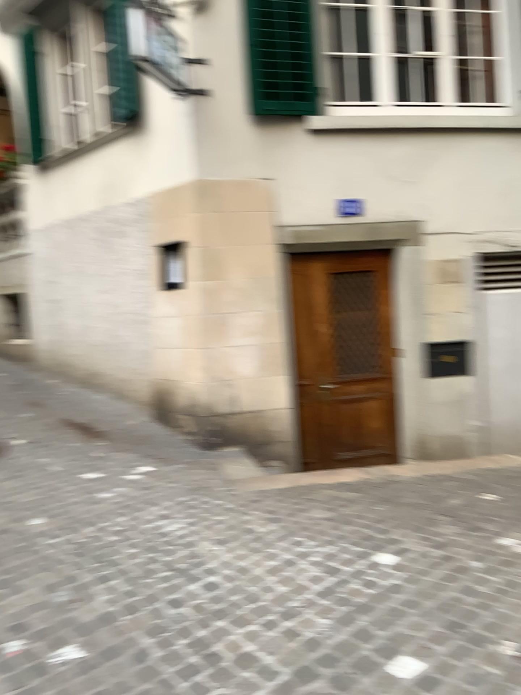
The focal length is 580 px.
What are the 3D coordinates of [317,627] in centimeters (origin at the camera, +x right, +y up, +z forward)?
(23, -112, 226)

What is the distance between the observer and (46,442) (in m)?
4.97

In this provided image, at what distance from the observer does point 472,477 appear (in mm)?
4066

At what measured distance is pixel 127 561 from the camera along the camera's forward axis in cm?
289

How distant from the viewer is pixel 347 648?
2.12m

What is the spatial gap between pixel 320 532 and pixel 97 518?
132 cm

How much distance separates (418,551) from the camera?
286cm

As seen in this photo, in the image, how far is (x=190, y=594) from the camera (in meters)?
2.55

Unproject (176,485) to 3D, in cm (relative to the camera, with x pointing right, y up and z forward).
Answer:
(-58, -101, 403)

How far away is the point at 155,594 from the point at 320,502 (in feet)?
4.46

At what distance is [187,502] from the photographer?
369cm

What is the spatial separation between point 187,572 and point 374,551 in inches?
36.4

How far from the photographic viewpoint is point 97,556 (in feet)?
9.71

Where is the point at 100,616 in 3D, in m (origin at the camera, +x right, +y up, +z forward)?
(-0.66, -1.16, 2.43)

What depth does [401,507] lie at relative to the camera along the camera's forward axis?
11.5 feet
